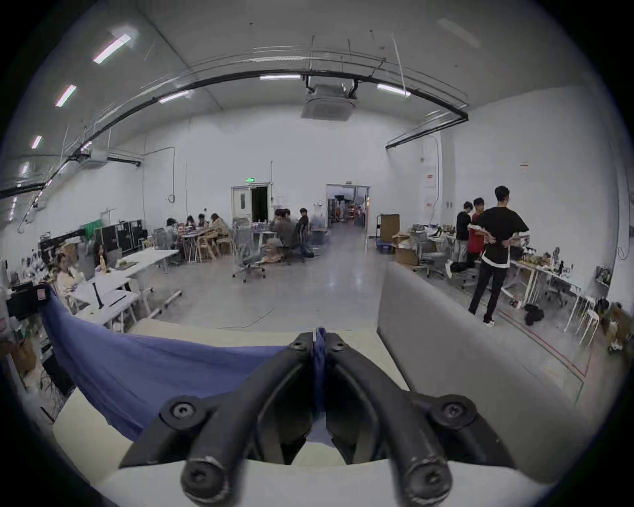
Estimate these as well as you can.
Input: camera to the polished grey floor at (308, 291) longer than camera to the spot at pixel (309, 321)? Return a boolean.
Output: true
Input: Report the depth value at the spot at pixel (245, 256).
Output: 3.09 m
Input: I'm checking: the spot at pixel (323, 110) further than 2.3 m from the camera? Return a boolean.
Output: true
